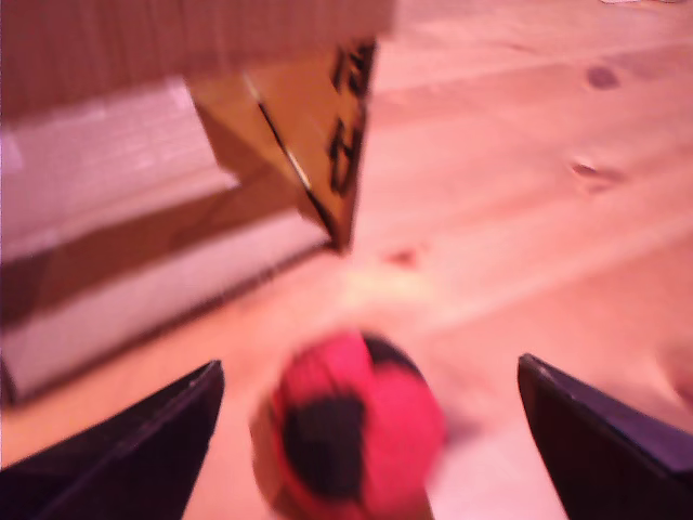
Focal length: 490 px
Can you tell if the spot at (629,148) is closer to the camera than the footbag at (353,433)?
no
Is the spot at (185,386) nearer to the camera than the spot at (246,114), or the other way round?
the spot at (185,386)
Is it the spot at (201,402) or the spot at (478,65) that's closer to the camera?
the spot at (201,402)
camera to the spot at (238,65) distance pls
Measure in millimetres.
131 mm
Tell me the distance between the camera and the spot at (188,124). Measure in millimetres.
211 mm
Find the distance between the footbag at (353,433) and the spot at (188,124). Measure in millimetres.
149 mm
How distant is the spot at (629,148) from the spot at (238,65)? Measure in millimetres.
289 mm
